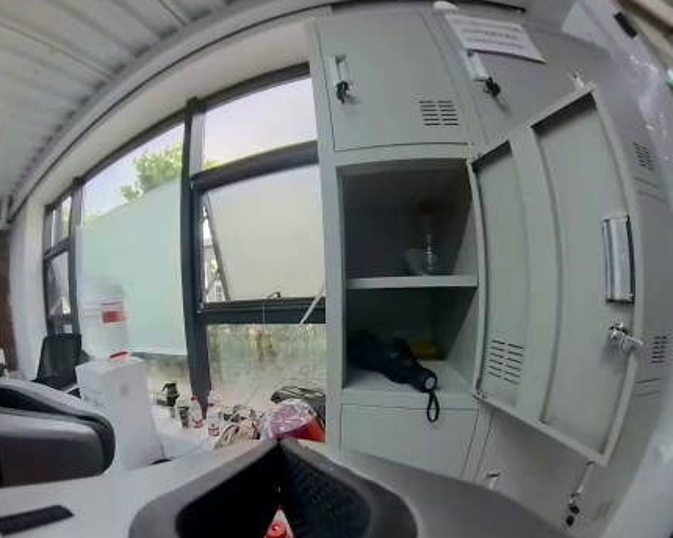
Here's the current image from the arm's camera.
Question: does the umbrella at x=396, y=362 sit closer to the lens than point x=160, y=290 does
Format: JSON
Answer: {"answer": true}

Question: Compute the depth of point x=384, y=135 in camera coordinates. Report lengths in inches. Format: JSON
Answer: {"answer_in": 17.6}

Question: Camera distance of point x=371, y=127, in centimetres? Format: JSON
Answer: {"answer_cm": 45.1}

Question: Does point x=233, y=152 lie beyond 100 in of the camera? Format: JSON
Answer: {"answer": false}

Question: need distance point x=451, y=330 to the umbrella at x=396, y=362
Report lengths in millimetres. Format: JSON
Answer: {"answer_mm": 223}

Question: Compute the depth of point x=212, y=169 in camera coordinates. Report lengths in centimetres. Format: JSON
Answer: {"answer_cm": 130.3}

